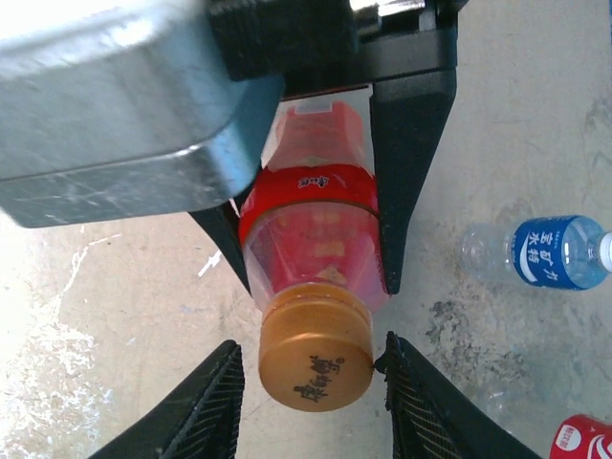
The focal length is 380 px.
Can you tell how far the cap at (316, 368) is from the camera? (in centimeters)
9.2 centimeters

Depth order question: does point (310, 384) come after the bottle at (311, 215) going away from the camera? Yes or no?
no

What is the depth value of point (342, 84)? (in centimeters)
9.4 centimeters

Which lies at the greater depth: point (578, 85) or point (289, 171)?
point (578, 85)

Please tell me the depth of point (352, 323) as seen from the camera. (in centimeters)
9.4 centimeters

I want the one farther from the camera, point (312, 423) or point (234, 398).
point (312, 423)

